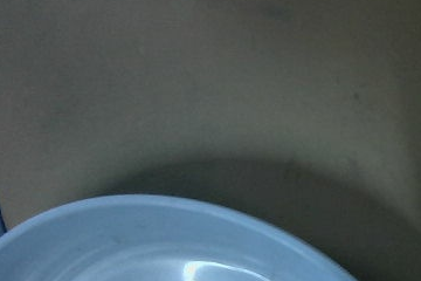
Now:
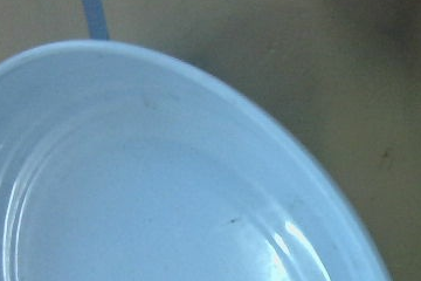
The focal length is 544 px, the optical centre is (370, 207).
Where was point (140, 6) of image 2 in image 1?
out of view
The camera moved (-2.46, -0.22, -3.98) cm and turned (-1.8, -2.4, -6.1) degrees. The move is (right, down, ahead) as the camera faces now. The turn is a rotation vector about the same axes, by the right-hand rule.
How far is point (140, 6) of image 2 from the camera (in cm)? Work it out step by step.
Match in image 1: out of view, so can't triangulate
Depth by eye ≈ 23.6 cm
